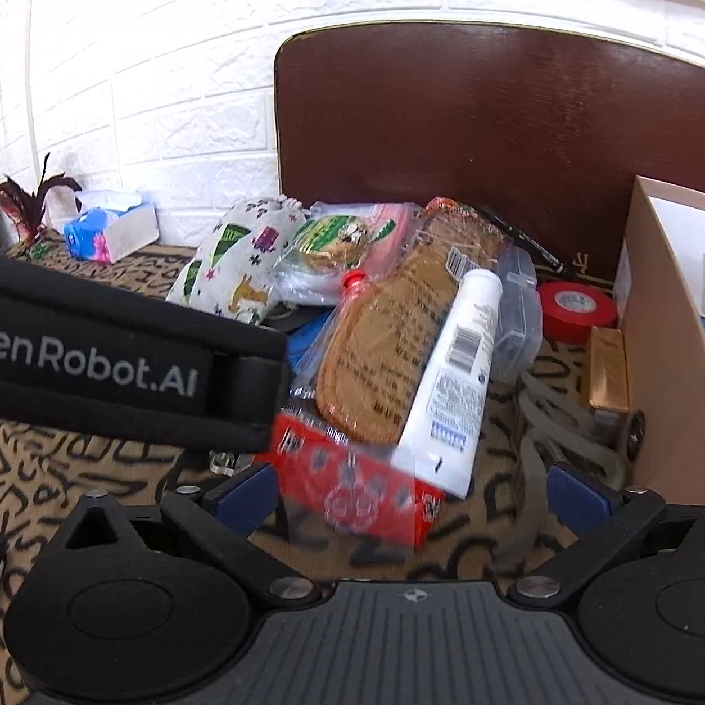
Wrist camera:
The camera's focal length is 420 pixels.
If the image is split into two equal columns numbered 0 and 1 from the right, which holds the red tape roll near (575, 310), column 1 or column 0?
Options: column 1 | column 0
column 0
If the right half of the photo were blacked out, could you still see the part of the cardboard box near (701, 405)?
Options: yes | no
no
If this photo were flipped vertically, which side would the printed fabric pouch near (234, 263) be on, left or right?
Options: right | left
left
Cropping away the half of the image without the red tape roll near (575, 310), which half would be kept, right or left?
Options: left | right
right
